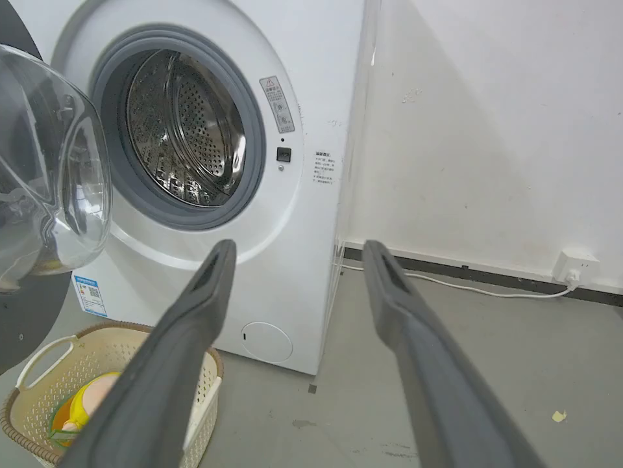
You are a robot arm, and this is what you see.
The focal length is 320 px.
closer one (point (139, 309), point (496, 261)): Point (139, 309)
closer one (point (311, 366), point (361, 328)): Point (311, 366)
closer one (point (133, 389), point (116, 292)): Point (133, 389)
